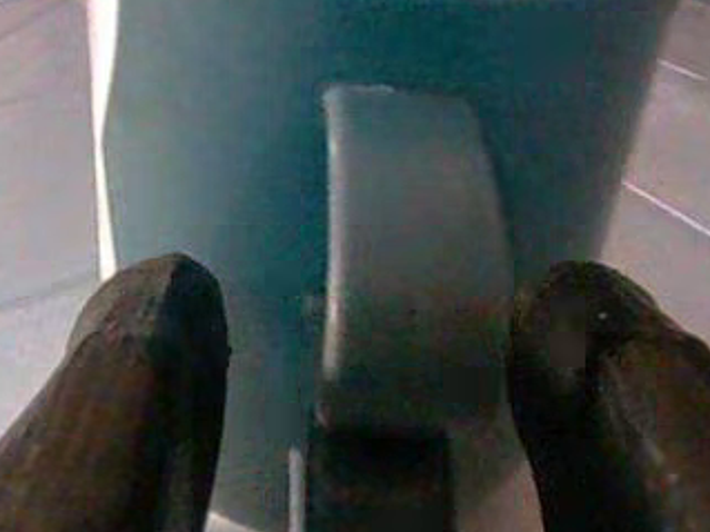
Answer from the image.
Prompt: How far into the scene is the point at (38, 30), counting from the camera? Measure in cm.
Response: 33.8 centimetres

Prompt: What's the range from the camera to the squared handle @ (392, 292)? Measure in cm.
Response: 8.4 centimetres

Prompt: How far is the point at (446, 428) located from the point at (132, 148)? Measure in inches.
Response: 2.3 inches

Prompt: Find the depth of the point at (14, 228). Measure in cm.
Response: 21.2 centimetres

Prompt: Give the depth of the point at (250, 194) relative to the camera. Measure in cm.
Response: 10.9 centimetres

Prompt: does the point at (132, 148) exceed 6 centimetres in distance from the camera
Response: Yes

